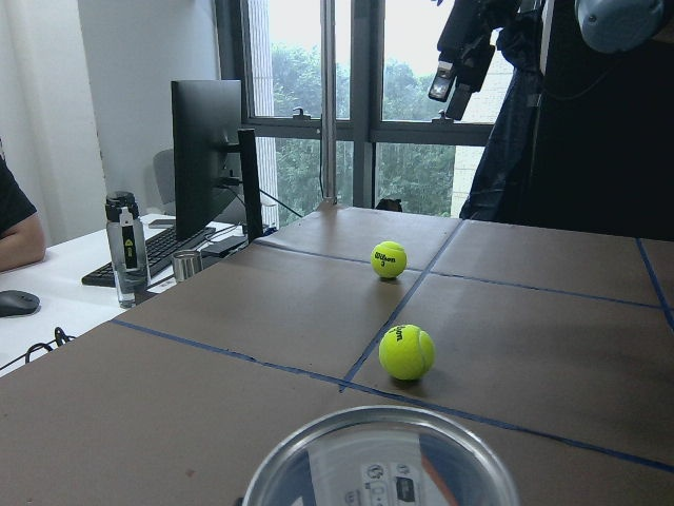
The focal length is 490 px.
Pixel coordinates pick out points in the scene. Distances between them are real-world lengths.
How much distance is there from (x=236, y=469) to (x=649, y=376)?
1.707 ft

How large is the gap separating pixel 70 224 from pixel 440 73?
2230 millimetres

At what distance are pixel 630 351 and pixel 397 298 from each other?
350 millimetres

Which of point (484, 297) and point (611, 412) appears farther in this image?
point (484, 297)

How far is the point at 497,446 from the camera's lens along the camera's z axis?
0.51 metres

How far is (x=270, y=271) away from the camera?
963 millimetres

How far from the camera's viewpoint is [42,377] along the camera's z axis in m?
0.62

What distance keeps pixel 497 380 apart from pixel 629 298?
386 millimetres

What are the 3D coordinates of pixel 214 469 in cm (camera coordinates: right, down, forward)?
(-11.9, 20.9, 47.5)

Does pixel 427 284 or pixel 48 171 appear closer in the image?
pixel 427 284

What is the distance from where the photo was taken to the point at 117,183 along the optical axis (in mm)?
2270

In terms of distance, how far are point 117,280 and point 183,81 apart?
425 millimetres

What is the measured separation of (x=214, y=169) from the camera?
116.0 centimetres

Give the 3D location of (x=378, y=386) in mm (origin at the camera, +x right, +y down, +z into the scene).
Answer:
(51, 162, 605)

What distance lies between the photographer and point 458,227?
1253 mm

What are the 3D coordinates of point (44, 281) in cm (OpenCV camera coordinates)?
(-69.4, 6.4, 115.8)

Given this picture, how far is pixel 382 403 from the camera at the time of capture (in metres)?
0.57

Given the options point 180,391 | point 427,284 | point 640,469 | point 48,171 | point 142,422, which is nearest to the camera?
point 640,469

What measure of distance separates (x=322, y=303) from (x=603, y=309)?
46.4 cm

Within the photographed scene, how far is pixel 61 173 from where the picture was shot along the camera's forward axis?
7.496ft

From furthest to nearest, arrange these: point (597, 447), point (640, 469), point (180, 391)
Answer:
1. point (180, 391)
2. point (597, 447)
3. point (640, 469)

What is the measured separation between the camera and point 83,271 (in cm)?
122.4
